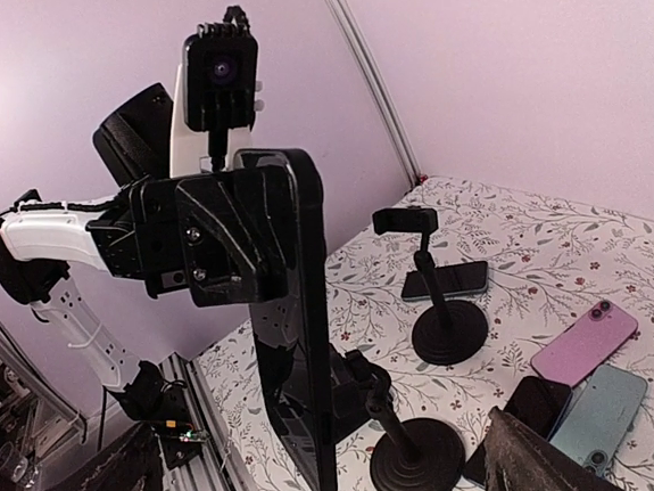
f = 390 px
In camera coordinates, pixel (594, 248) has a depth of 509 millimetres.
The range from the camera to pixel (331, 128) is 860 millimetres.
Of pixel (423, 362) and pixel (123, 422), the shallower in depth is pixel (423, 362).
